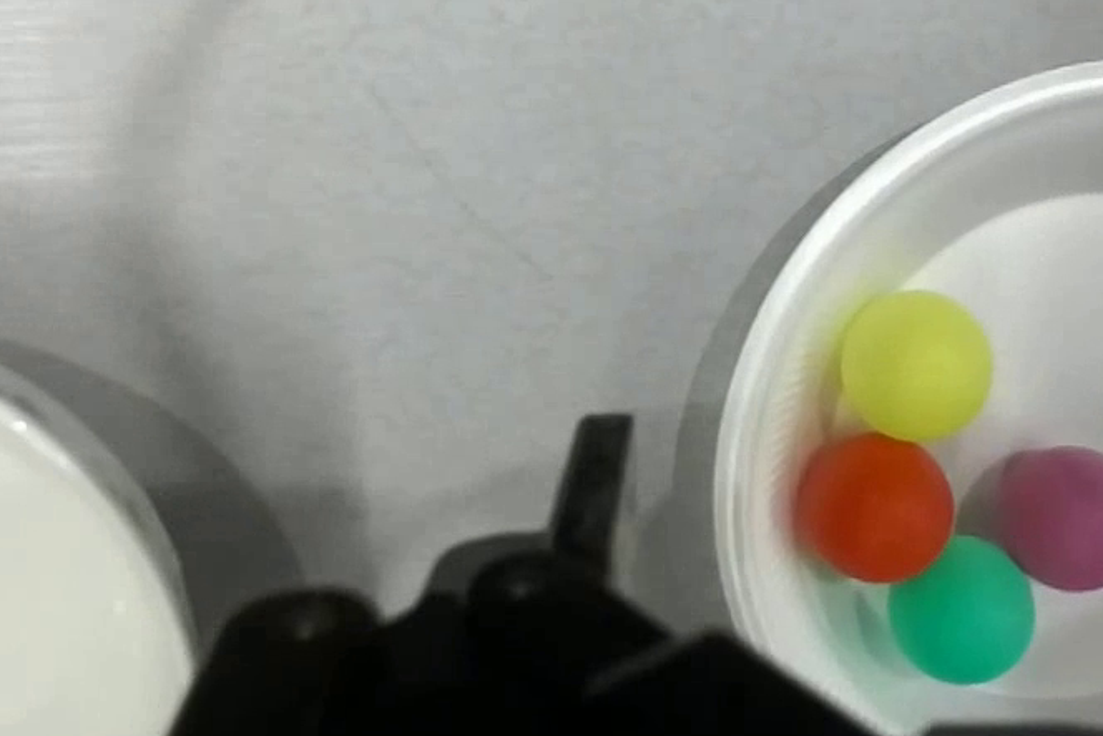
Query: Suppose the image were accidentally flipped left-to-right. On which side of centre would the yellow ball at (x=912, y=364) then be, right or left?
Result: left
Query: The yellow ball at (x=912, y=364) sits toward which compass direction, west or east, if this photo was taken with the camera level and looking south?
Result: west
